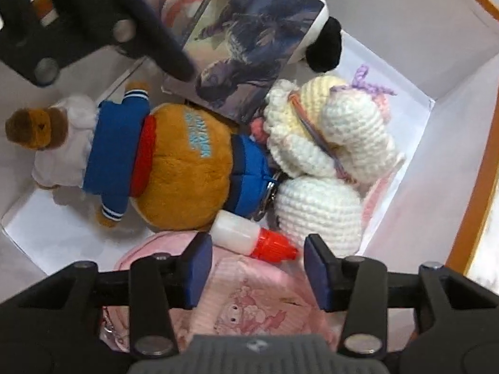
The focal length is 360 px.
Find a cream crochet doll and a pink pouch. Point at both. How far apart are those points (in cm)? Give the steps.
Cream crochet doll: pixel (342, 128), depth ≈ 18.5 cm
Pink pouch: pixel (256, 304), depth ≈ 18.2 cm
Difference in the image plane ≈ 10.4 cm
Depth difference = 18.5 − 18.2 = 0.3 cm
Straight-line distance = √(difference in the image plane² + depth difference²) = √(10.4² + 0.3²) = 10.4 cm
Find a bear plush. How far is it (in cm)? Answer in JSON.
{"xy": [171, 161], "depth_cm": 17.9}
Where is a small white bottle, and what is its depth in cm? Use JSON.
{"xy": [251, 237], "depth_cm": 18.8}
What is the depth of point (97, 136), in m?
0.163
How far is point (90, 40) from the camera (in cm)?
9.5
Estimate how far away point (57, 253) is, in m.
0.201
